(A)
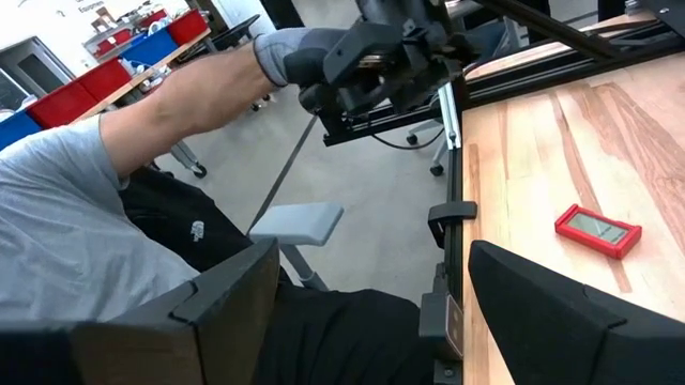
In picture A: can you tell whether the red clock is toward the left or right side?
Right.

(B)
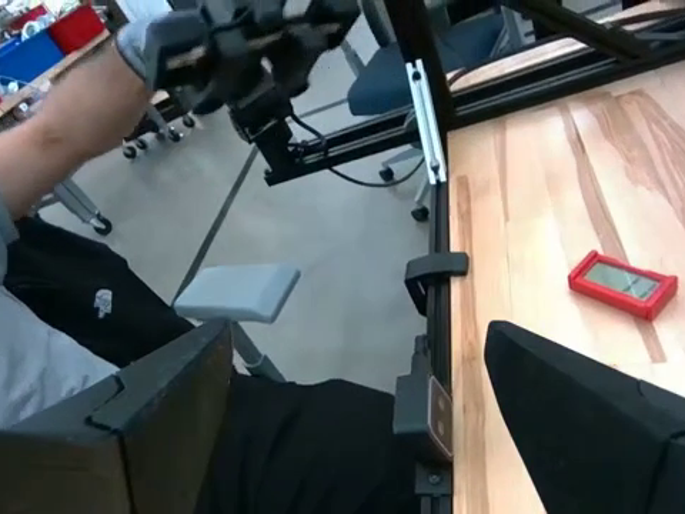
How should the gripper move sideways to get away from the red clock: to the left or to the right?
Left.

